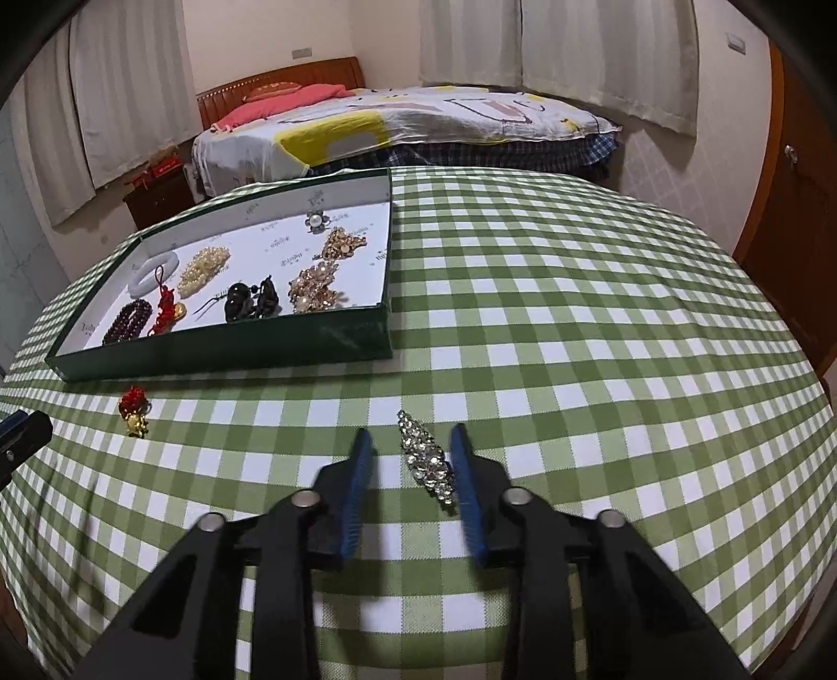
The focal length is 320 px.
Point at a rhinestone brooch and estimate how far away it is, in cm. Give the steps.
Location: (425, 456)
Edges: (408, 468), (442, 451)
Size in the image = sqrt((442 - 408)^2 + (468 - 451)^2) = 38 px
Physical size ≈ 1.5 cm
Depth = focal length * physical size / size in the image = 320 * 1.5 / 38 = 12.6 cm
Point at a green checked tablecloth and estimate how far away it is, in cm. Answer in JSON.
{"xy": [575, 313], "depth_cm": 17.4}
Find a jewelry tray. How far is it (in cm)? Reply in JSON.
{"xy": [335, 335], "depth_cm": 14.4}
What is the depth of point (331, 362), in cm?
16.2
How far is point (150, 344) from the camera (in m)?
0.140
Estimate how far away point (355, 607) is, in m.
0.088
